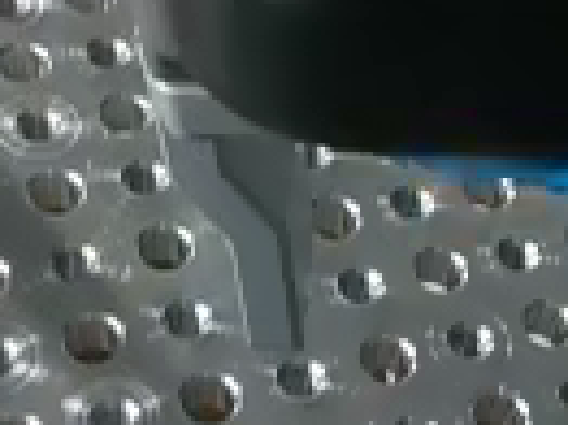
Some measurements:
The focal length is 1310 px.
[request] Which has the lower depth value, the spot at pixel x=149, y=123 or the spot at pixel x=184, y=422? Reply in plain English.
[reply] The spot at pixel x=184, y=422 is nearer the lens.
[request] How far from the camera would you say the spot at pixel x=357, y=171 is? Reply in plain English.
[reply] I'd say 227 mm.
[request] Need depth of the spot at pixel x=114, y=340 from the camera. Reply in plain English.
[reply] 205 mm or so.
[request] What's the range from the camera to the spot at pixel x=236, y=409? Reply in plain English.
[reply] It's roughly 198 mm from the lens.
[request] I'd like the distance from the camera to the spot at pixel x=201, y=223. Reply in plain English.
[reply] 219 mm.
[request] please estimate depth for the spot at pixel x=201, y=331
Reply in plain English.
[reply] It's roughly 206 mm from the lens.
